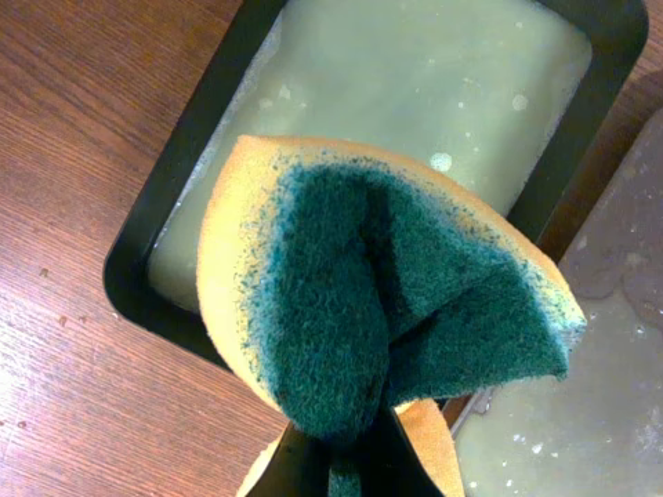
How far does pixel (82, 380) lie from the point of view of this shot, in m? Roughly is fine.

Roughly 0.27 m.

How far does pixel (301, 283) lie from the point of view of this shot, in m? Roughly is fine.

Roughly 0.07 m.

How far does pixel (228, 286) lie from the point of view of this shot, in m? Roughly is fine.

Roughly 0.07 m.

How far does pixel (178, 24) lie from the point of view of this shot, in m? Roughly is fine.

Roughly 0.26 m.

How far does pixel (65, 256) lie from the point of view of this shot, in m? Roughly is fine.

Roughly 0.26 m.

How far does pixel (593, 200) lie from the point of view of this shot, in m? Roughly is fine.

Roughly 0.27 m.

